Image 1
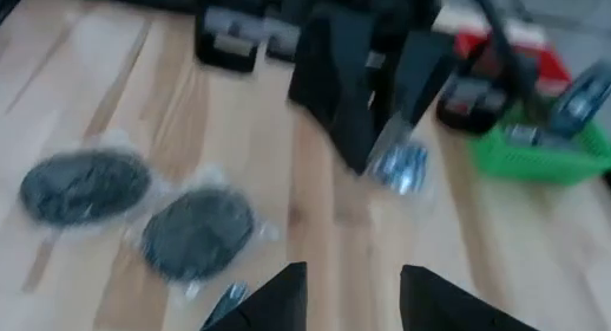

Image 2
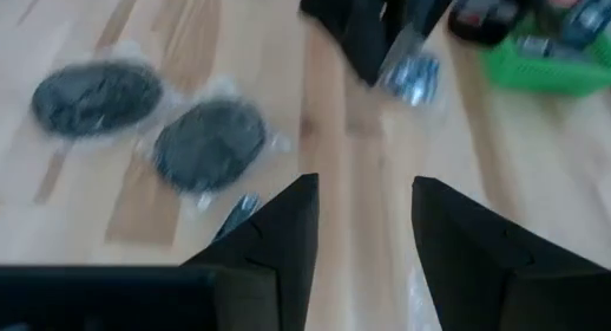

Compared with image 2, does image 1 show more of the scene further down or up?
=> Up.
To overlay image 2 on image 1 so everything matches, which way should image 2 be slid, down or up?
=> Down.
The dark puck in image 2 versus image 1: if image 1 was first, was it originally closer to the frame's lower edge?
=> Yes.
